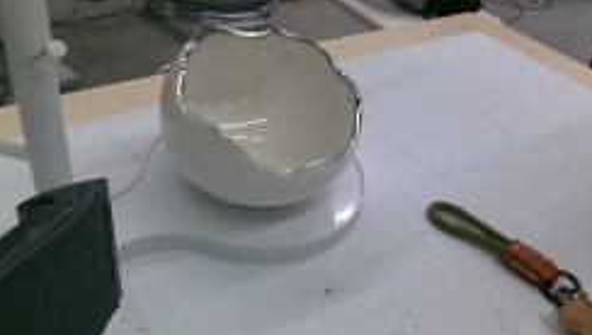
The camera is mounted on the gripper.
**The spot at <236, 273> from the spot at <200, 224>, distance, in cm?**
Estimated: 4.1 cm.

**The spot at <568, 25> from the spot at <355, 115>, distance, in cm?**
Estimated: 294.2 cm.

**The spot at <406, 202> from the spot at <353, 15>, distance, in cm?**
Estimated: 213.5 cm.

